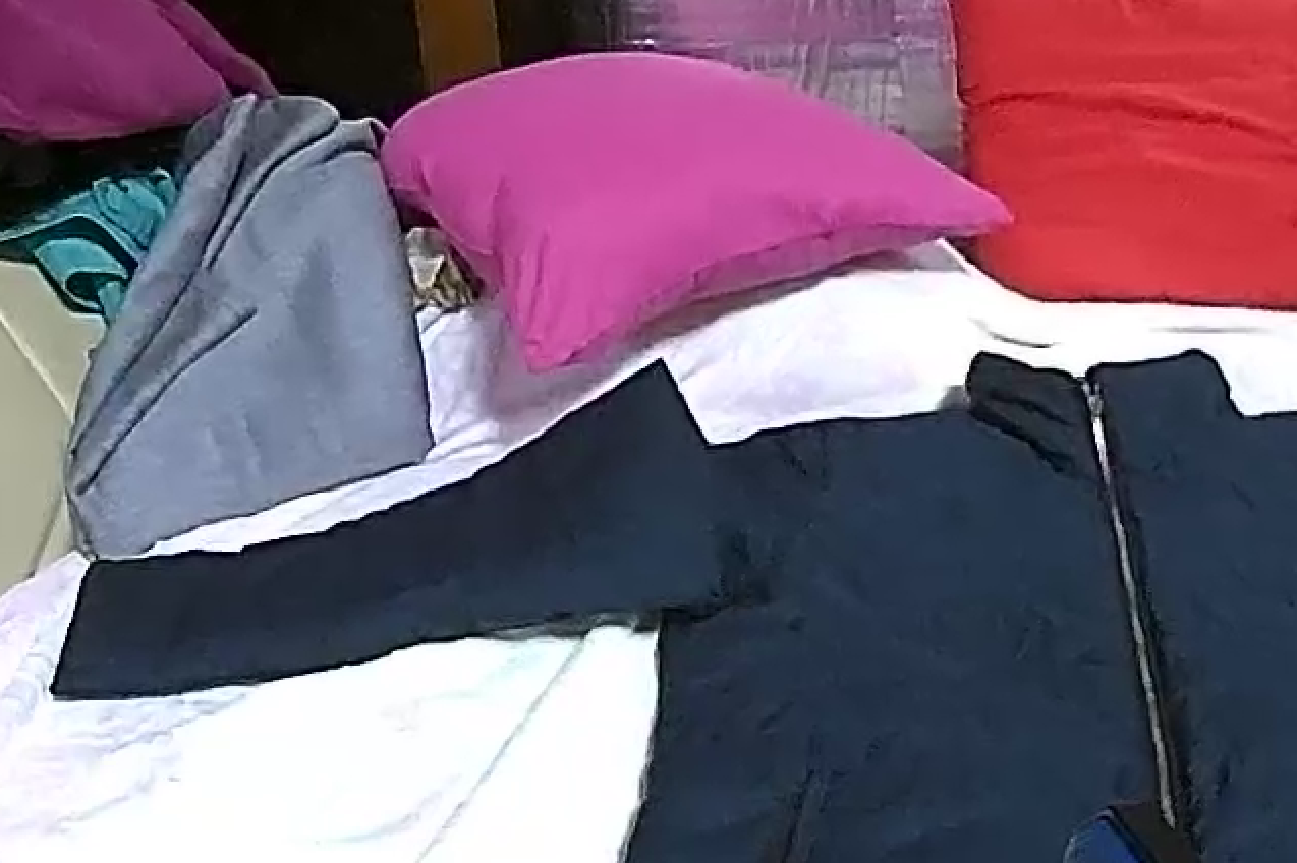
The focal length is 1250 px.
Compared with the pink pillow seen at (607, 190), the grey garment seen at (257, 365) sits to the left in the photo.
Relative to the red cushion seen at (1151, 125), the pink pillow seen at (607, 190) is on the left in the image.
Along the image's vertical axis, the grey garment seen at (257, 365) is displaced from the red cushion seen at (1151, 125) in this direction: down.
